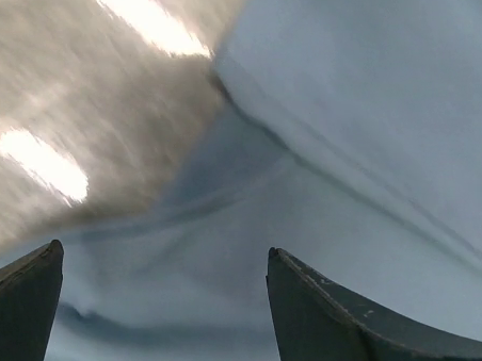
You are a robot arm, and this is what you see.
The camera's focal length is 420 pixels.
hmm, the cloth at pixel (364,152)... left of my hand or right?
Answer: right
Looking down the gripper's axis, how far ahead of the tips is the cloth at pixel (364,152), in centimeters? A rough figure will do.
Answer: 6 cm
